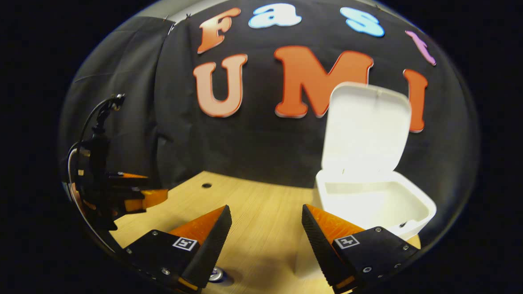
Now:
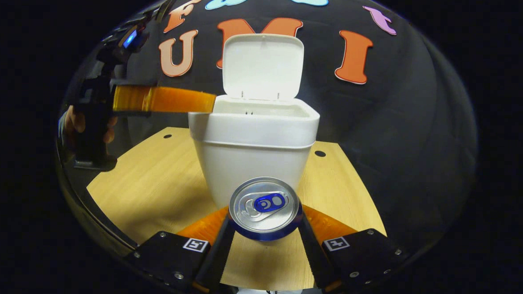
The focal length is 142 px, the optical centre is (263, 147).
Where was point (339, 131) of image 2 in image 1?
hidden
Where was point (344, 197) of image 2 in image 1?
hidden
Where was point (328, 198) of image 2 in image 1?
hidden
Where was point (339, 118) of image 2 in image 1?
hidden
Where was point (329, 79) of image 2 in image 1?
hidden
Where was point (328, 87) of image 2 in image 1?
hidden
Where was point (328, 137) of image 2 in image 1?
hidden
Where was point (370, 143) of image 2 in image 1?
hidden
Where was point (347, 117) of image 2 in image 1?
hidden
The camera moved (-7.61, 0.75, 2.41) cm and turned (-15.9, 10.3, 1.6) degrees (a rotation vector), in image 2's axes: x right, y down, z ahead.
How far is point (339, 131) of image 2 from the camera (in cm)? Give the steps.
Same point in image 1: hidden, so can't triangulate
Estimated depth ≈ 52.4 cm
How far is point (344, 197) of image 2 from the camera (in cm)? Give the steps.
Same point in image 1: hidden, so can't triangulate
Estimated depth ≈ 29.7 cm
